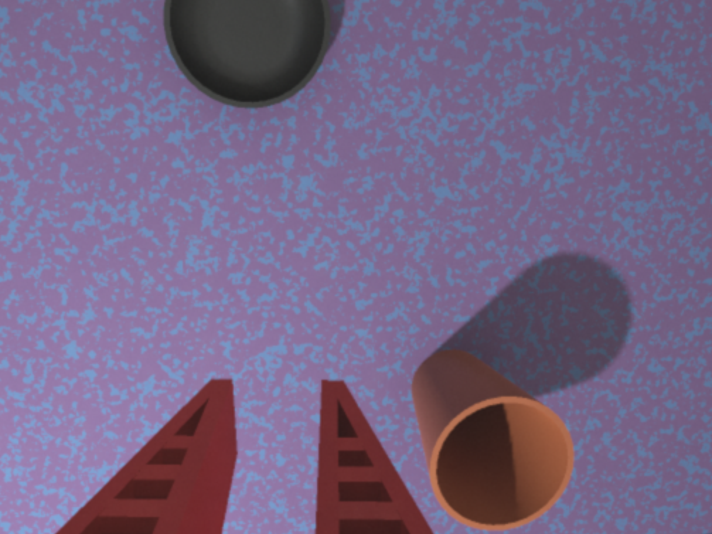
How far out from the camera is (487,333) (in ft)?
1.156

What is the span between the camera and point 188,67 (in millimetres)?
283

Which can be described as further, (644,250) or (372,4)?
(644,250)

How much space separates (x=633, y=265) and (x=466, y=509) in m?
0.178

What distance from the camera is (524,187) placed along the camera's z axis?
1.100 feet

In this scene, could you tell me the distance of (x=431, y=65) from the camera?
12.35 inches

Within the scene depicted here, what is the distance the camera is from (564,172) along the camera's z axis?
33.6cm

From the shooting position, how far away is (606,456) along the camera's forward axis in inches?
15.02

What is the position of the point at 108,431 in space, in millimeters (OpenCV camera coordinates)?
(-147, 97, 337)

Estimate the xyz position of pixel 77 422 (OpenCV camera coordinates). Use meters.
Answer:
(-0.164, 0.092, 0.333)

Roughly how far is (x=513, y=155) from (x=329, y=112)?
0.107 m

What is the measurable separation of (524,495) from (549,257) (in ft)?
0.441

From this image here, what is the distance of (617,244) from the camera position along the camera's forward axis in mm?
350

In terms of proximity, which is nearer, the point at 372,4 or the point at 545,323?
the point at 372,4

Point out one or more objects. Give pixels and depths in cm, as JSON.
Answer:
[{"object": "bowl", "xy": [247, 20], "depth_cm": 29.3}, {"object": "cup", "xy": [489, 446], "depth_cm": 33.0}]

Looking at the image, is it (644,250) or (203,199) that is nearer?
(203,199)

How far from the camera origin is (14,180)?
29.9 centimetres

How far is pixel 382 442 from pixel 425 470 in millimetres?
34
